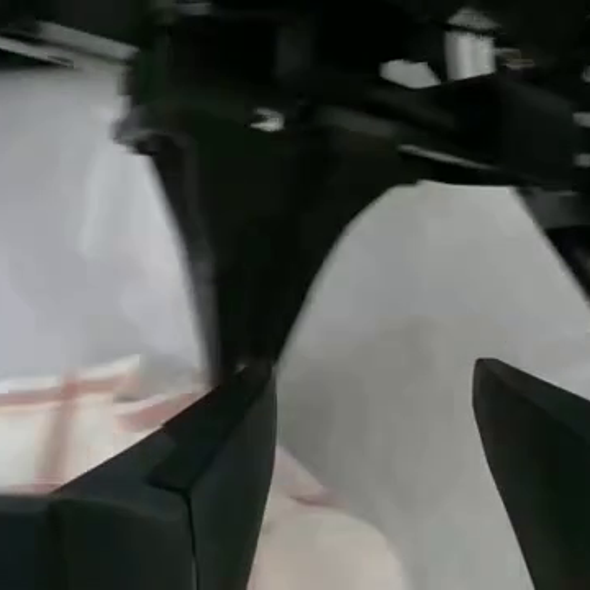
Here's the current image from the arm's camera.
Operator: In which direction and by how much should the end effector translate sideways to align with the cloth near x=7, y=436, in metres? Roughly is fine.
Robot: 0.12 meters to the left
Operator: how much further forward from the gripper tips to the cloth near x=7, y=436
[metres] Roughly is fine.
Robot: 0.06 meters
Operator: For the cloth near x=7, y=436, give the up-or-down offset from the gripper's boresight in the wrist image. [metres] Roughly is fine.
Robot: 0.05 meters down
